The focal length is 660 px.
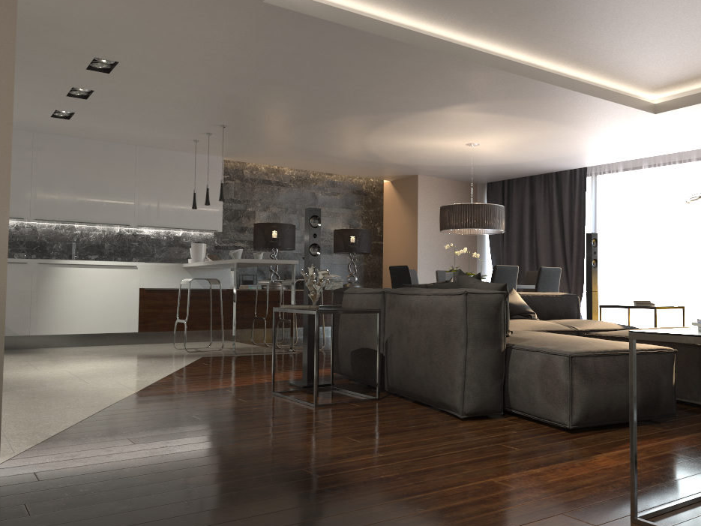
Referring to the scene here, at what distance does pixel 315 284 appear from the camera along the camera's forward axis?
4.36 m

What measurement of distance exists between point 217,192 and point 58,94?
2.93 meters

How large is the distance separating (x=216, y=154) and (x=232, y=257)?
7.43 feet

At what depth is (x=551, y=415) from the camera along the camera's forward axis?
3179mm

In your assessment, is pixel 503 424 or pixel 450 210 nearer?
pixel 503 424

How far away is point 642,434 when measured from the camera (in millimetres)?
3042

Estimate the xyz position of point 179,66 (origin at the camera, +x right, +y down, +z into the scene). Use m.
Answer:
(-1.39, -1.61, 5.58)

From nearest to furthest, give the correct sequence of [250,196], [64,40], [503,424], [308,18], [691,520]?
1. [691,520]
2. [503,424]
3. [308,18]
4. [64,40]
5. [250,196]

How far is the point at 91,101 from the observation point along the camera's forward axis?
674cm

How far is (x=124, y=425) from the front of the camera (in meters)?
3.41

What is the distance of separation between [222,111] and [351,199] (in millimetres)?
4081

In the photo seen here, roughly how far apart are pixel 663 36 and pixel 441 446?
3891 millimetres

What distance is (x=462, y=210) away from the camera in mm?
7678

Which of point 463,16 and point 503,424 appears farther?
point 463,16

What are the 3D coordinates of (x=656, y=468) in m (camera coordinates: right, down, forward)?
(1.18, 0.79, 2.44)

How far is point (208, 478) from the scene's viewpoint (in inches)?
96.0

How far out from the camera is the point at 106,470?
8.47 ft

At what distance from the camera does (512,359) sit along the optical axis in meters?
3.49

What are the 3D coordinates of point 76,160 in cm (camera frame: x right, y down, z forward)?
(-329, -123, 837)

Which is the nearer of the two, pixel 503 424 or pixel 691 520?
pixel 691 520

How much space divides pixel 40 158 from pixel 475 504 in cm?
757

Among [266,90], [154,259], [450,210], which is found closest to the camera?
[266,90]

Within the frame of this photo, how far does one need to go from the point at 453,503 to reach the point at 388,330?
2.17m
